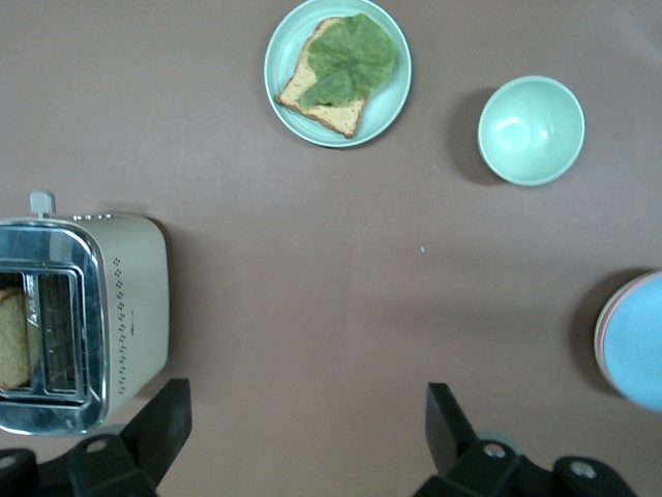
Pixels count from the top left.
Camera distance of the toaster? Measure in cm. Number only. 50
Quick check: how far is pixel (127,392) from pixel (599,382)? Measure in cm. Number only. 67
